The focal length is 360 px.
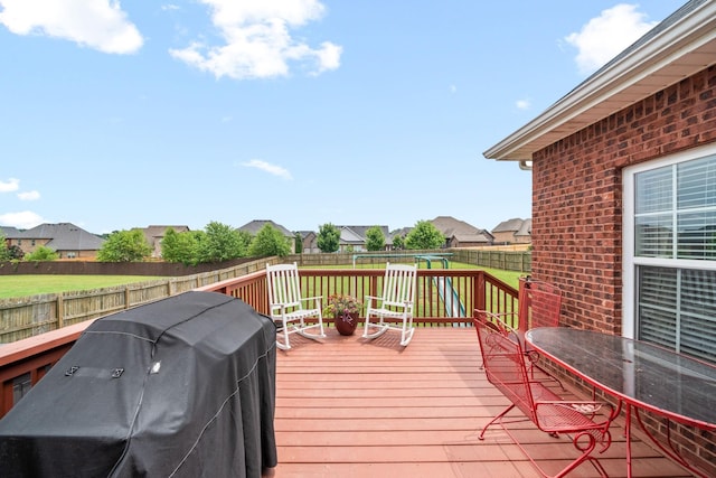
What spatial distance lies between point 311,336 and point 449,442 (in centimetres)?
272

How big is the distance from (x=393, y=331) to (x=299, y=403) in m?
2.54

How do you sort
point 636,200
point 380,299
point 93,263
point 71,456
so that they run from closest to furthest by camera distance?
point 71,456
point 636,200
point 380,299
point 93,263

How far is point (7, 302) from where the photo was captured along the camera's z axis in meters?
8.38

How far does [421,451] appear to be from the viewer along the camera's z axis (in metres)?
2.31

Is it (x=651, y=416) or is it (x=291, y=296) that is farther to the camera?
(x=291, y=296)

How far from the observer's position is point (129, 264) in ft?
109

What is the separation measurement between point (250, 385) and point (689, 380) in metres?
2.23

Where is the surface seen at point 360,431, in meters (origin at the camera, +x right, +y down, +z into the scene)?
(0.02, 1.36, 2.54)

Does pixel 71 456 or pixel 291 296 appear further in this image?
pixel 291 296

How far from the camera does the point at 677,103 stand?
225 centimetres

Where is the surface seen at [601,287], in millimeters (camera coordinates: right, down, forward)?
(2029, 401, 2980)

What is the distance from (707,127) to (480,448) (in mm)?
2382

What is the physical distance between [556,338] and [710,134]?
5.09 ft

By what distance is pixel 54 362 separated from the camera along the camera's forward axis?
5.62 feet

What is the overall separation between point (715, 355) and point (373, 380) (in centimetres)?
250

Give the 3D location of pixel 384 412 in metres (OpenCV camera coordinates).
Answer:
(0.21, 1.36, 2.81)

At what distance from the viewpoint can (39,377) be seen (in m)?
1.64

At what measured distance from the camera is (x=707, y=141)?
2100mm

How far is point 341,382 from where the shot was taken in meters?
3.40

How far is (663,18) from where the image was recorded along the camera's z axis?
3.27m

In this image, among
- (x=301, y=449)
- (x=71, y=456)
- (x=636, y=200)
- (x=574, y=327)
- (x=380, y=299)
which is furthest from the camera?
(x=380, y=299)

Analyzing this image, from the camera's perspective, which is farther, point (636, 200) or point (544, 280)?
point (544, 280)
